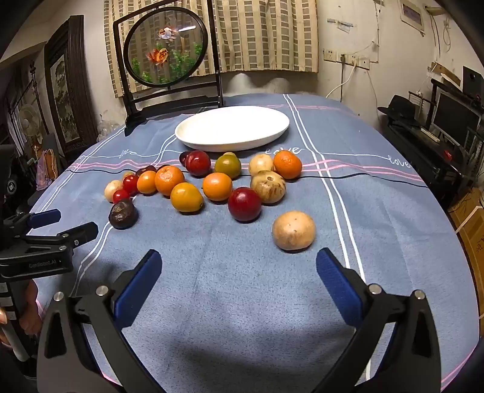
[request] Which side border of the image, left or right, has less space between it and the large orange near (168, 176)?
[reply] Left
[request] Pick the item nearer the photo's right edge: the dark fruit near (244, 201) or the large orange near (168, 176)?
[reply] The dark fruit
